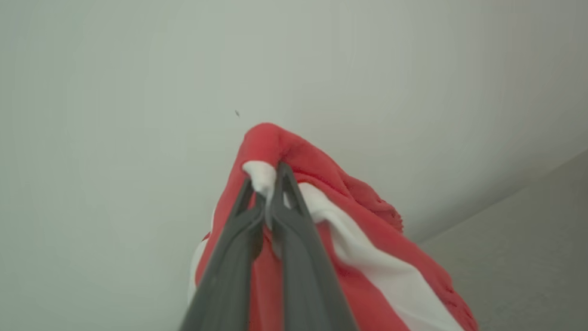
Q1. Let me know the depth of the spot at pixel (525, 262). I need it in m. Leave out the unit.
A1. 0.388

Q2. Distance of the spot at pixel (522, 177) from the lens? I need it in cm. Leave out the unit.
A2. 71.9

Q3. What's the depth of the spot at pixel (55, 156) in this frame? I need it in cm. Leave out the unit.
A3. 32.8

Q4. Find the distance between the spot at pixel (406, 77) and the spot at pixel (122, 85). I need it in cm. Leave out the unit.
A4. 43.1

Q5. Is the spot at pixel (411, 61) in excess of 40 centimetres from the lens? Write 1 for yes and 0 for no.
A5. 1

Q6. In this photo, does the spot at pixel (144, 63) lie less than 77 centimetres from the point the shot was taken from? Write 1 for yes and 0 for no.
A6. 1

